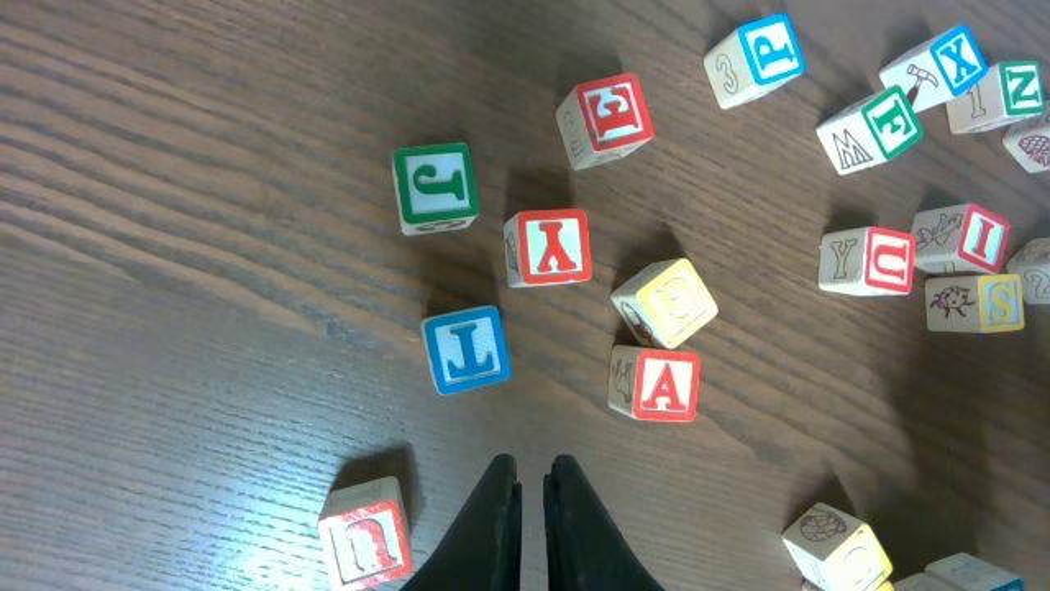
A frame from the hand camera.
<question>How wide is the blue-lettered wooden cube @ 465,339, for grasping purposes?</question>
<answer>1.2 in</answer>
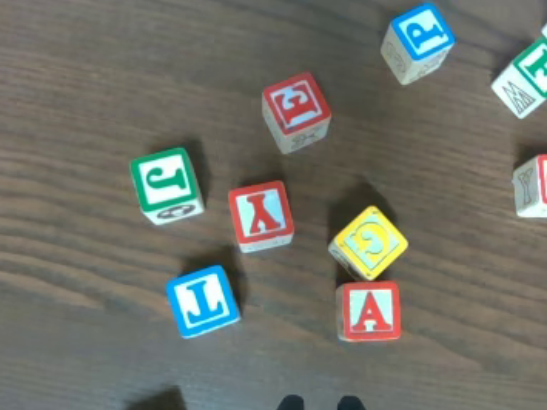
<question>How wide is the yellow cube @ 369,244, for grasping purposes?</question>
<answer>1.3 in</answer>
